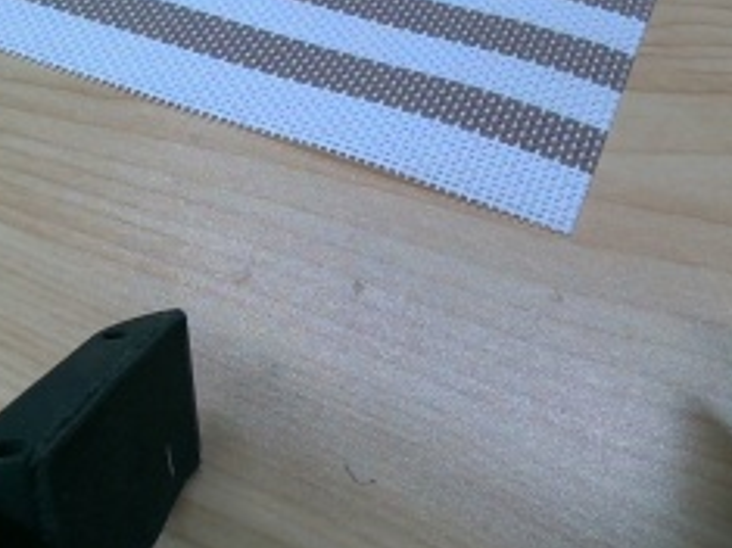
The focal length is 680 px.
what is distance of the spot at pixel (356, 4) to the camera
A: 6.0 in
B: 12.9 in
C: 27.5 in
A: 6.0 in
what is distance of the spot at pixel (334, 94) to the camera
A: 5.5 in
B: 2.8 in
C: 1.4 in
A: 5.5 in
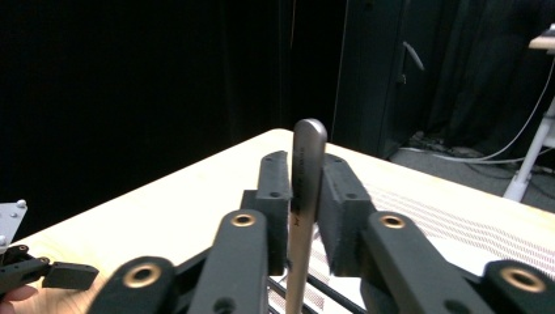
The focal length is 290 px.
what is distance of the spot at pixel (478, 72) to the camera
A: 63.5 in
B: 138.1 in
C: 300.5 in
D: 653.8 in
A: 63.5 in
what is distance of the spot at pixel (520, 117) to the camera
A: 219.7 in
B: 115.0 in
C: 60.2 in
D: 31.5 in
C: 60.2 in
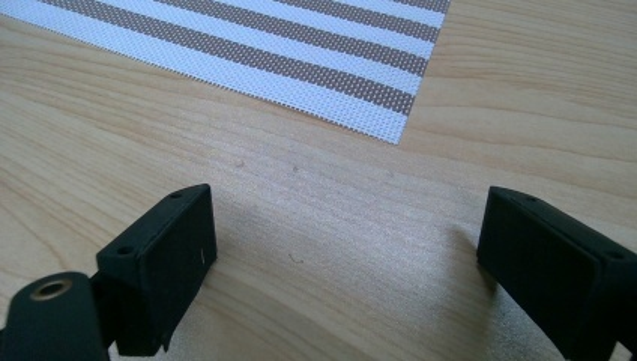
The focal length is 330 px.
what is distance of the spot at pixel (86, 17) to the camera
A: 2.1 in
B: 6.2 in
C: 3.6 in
B: 6.2 in
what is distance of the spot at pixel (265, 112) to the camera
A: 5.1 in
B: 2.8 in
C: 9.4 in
A: 5.1 in
